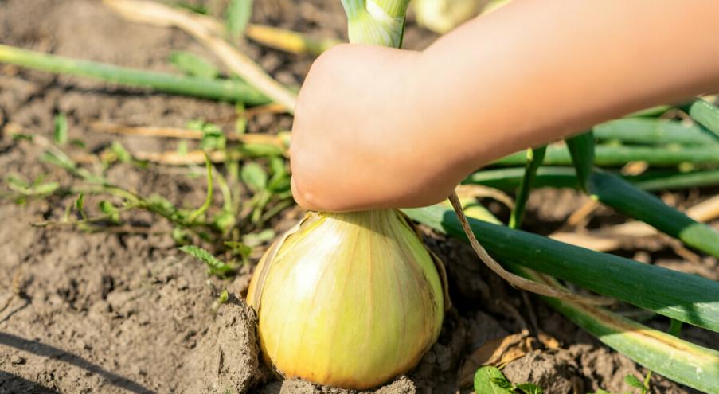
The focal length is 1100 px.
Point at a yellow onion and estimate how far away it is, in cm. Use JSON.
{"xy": [348, 299], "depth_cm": 46.6}
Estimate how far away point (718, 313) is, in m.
0.478
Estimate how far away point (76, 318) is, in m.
0.558
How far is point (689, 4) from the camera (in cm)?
35.8
